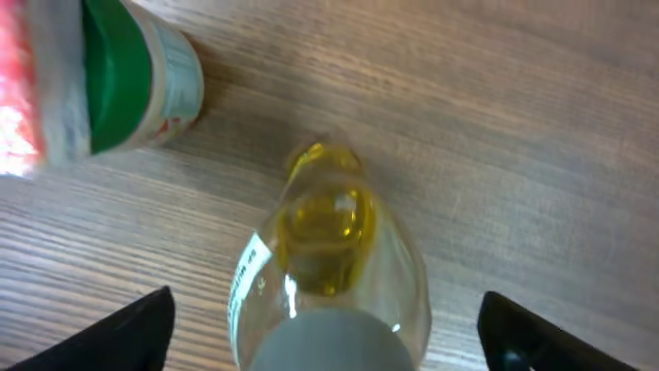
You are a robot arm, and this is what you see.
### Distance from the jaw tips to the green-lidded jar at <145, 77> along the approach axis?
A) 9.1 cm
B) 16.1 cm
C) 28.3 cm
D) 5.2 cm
D

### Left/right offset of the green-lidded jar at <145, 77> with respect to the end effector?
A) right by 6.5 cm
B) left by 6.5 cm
B

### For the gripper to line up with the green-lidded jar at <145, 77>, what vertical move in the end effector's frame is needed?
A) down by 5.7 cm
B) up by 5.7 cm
B

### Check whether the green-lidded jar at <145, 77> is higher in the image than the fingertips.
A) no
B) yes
B

